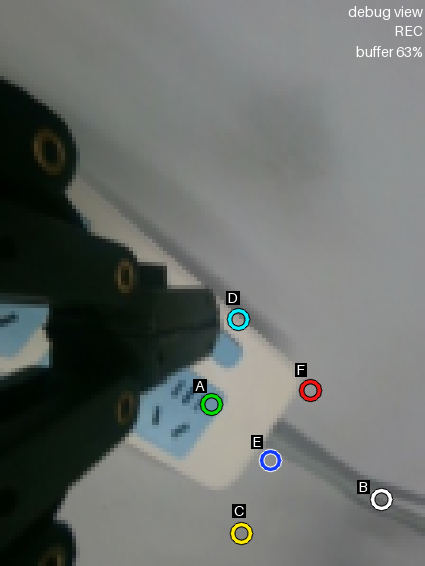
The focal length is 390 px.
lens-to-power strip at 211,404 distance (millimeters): 172
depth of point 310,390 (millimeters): 234
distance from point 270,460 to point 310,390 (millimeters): 48
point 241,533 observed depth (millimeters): 226
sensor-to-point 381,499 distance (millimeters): 274
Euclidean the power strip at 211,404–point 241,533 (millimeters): 110
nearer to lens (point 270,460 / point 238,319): point 238,319
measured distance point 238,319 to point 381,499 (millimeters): 204
